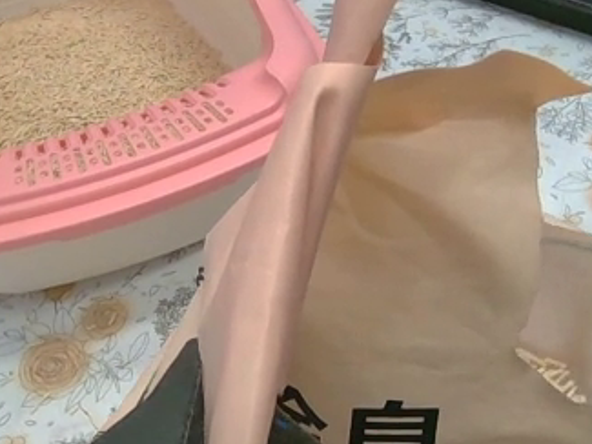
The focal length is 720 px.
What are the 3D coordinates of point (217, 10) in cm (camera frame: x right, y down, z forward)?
(-6.2, -16.5, 56.6)

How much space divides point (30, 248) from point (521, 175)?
11.40 inches

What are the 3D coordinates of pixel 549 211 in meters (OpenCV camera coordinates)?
(0.158, -0.006, 0.468)

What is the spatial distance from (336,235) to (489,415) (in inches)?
2.26

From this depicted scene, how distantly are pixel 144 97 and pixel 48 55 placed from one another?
10.6 centimetres

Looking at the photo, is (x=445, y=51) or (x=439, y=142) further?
(x=445, y=51)

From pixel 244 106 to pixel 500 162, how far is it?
26.8cm

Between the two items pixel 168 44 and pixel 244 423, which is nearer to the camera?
pixel 244 423

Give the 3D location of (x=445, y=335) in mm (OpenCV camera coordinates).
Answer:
(31, 24, 151)

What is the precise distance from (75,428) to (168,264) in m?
0.117

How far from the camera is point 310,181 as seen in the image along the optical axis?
3.77 inches

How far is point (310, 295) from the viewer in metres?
0.145

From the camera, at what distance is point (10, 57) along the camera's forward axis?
0.562 metres

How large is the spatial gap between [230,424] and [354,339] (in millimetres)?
69

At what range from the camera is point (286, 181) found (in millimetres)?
94

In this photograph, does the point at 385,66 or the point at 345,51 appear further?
the point at 385,66

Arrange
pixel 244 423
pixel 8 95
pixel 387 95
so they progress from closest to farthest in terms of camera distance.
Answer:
pixel 244 423 → pixel 387 95 → pixel 8 95

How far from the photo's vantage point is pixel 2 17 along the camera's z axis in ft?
1.996

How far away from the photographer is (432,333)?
15.0 centimetres

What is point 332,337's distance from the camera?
149 mm

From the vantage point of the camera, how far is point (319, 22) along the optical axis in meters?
0.612

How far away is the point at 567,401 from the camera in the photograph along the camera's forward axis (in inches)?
6.41

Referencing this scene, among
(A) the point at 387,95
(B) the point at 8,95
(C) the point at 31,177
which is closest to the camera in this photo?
(A) the point at 387,95
